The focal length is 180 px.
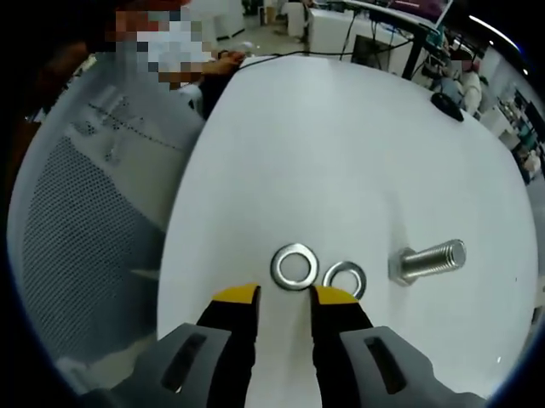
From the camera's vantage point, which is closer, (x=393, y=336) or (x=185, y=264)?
(x=393, y=336)

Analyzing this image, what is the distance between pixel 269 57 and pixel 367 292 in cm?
43.2

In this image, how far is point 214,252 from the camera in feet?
0.440

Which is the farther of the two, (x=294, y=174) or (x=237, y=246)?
(x=294, y=174)

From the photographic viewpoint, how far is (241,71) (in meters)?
0.257

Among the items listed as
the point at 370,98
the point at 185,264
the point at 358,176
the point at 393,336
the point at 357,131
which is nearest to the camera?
the point at 393,336

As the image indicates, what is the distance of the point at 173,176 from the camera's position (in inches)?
7.09

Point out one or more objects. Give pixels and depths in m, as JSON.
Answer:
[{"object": "bolt", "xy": [427, 259], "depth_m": 0.083}, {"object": "smaller washer", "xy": [345, 279], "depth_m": 0.122}, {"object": "larger washer", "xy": [294, 266], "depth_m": 0.128}]

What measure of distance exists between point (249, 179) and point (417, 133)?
0.242 meters

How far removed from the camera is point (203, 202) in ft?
0.499

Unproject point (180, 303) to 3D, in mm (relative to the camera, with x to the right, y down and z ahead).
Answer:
(-81, 79, 117)

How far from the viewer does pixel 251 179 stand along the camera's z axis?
15.9cm

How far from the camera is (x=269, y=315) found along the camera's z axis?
0.114m

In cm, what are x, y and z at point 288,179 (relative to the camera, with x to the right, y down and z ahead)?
(0.8, -2.5, 15.7)

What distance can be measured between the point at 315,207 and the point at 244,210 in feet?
0.191

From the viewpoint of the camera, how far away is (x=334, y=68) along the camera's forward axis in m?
0.257

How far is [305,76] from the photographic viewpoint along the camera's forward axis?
0.237 metres

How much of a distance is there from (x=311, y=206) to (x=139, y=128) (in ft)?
0.633
